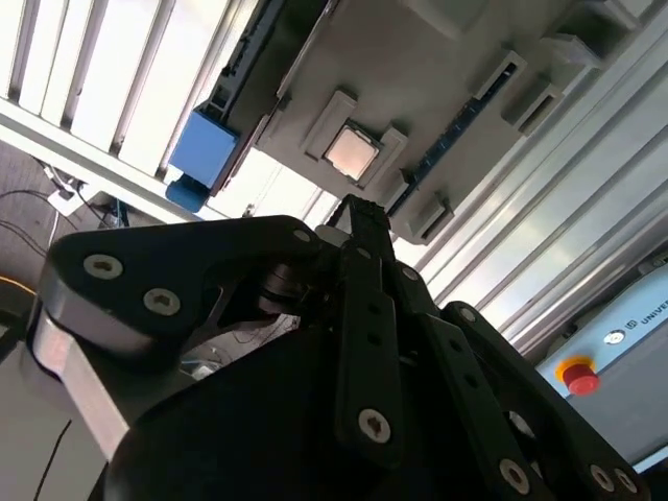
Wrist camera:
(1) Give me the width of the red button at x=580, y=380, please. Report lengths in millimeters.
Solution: Approximately 27 millimeters.
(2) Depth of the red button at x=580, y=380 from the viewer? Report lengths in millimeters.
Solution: The red button at x=580, y=380 sits about 383 millimeters away.
